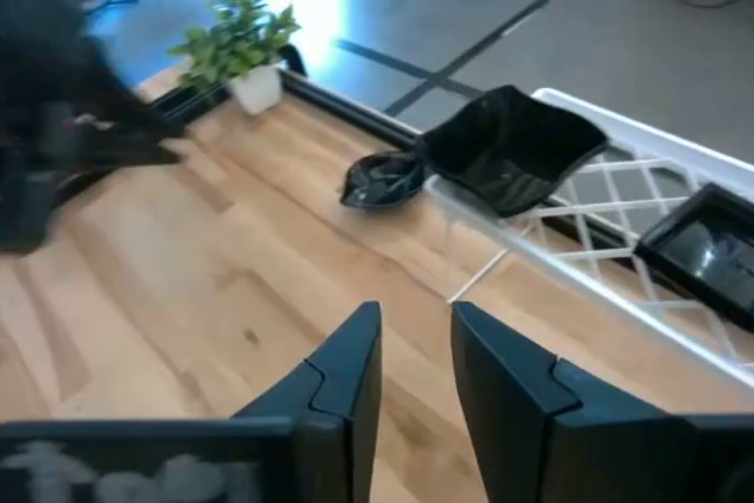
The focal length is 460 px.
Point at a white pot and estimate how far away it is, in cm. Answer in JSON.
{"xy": [256, 90], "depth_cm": 62.1}
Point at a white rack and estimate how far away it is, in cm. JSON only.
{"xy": [666, 154], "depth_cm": 29.5}
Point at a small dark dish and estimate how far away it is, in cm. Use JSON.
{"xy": [722, 246], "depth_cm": 23.5}
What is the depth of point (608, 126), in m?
0.32
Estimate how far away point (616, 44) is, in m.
2.10
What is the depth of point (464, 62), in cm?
219.0
